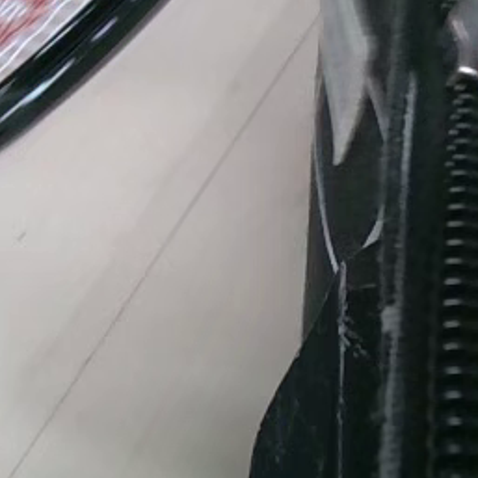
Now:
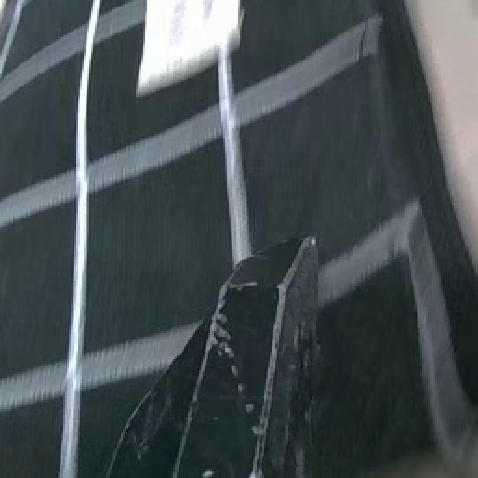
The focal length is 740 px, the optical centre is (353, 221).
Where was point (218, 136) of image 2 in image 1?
moved
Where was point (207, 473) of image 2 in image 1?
on the gripper
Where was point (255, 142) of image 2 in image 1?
moved
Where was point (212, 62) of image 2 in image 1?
moved
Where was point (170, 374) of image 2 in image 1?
on the gripper
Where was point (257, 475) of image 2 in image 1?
on the gripper
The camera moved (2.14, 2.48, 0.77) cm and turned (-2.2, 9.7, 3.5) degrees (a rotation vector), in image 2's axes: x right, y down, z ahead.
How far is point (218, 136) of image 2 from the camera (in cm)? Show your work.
In image 1: it moved, so can't triangulate
Depth by eye ≈ 14.3 cm
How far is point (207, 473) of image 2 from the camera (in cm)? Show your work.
In image 1: it moves with the camera, so can't triangulate
Depth by eye ≈ 5.8 cm
